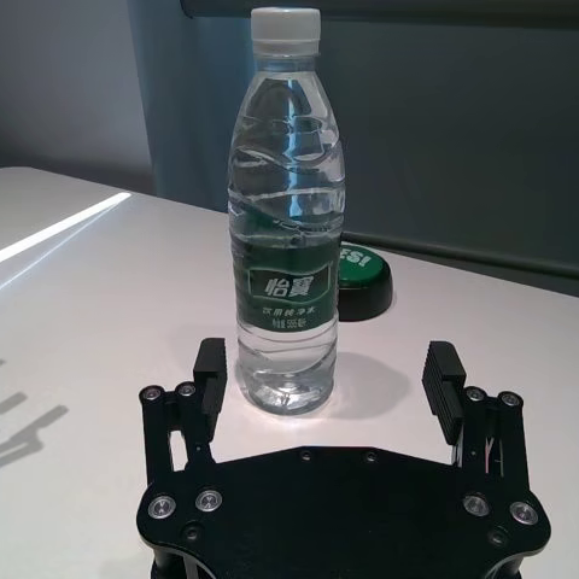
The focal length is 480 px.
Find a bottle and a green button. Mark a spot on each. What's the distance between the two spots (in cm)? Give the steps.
Bottle: at (285, 169), depth ≈ 22.7 cm
Green button: at (360, 264), depth ≈ 40.2 cm
Offset across the image ≈ 6.9 cm
Depth offset = 40.2 - 22.7 = 17.5 cm
Total distance = √(offset across the image² + depth offset²) = √(6.9² + 17.5²) = 18.8 cm
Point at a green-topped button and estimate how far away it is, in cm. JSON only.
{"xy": [366, 294], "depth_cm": 39.0}
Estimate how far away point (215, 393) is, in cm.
15.1
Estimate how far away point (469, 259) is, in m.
0.80
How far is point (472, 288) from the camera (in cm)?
44.7
